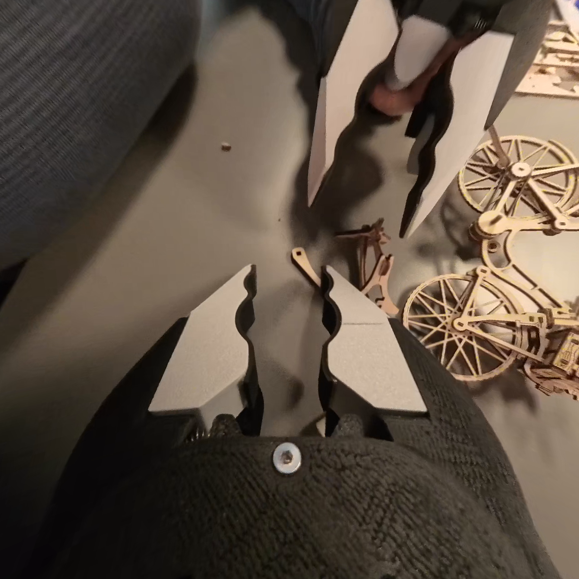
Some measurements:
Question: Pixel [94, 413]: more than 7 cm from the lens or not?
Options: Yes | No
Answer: Yes

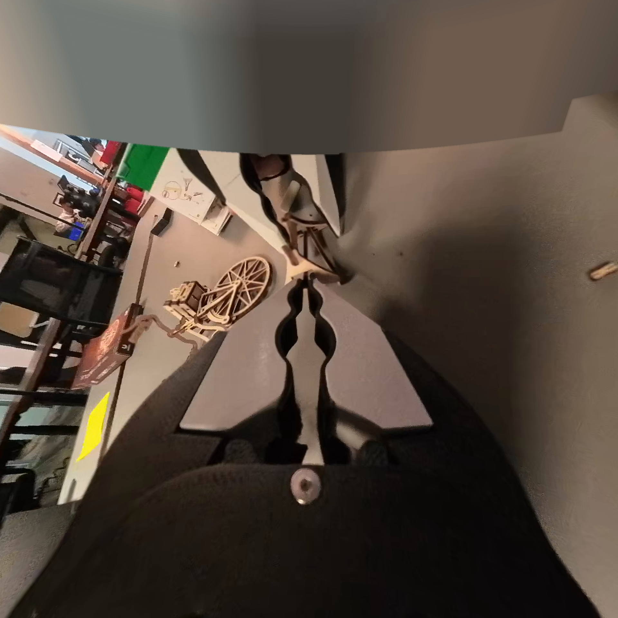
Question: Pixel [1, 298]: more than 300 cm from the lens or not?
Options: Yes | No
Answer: No

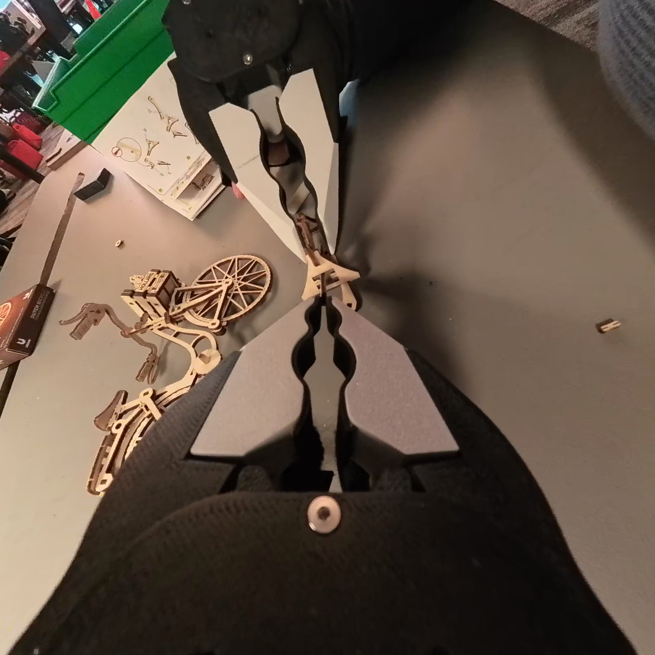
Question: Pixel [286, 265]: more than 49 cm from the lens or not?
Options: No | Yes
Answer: No

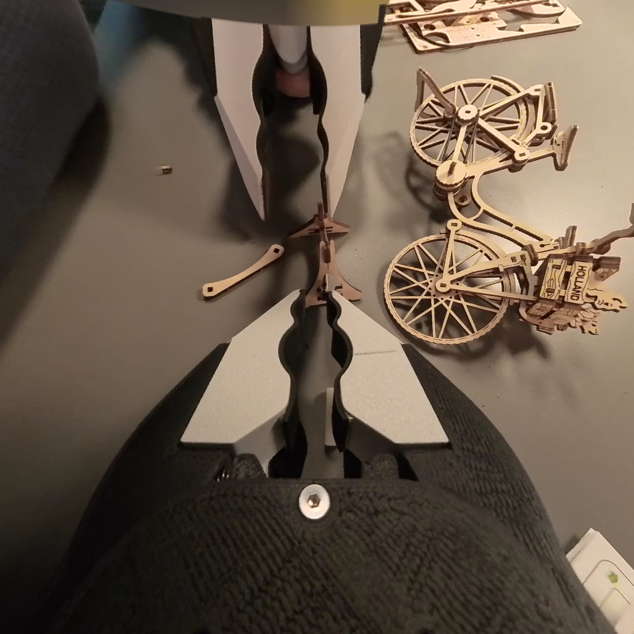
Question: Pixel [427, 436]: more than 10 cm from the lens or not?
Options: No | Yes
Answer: No

